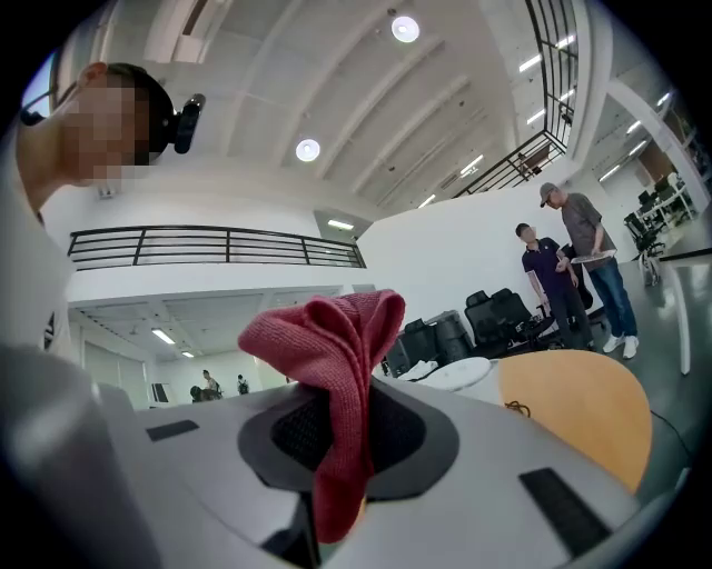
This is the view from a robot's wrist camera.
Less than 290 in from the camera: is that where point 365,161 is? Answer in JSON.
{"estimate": true}
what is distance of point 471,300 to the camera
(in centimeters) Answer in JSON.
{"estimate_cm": 211.8}
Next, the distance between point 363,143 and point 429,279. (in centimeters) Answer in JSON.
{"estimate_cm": 453.8}
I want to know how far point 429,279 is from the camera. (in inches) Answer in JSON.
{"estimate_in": 117.5}
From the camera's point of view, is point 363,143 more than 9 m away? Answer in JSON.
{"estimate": false}
